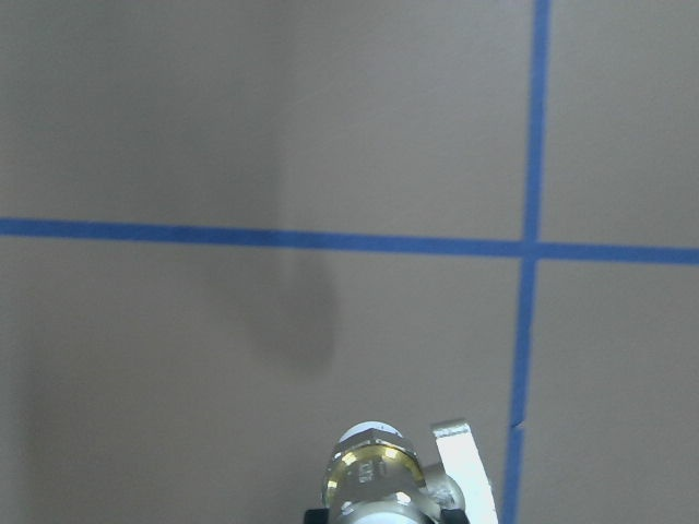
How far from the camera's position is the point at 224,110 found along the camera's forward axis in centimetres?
30.6

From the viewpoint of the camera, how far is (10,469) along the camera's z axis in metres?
0.309

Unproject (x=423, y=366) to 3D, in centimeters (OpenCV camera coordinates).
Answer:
(4.6, 6.4, 31.7)

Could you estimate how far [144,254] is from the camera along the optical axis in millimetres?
308

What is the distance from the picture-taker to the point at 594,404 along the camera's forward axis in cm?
32.2

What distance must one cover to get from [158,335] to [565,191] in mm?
266

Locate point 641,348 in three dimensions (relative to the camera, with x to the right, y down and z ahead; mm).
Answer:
(186, 54, 322)

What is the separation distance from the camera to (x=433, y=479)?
8.09 inches

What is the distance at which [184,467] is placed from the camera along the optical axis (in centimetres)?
31.3

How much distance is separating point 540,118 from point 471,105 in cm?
4.4

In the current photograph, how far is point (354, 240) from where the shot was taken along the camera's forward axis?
0.312 m

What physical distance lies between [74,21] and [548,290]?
1.090 ft

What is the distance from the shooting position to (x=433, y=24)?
31.1 cm

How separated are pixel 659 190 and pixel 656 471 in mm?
180

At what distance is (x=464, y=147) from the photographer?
1.028ft

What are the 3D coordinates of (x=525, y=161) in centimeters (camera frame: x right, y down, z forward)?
(11.0, -6.4, 31.5)

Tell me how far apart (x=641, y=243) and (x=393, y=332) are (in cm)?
16.7

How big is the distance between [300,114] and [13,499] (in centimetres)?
29.5
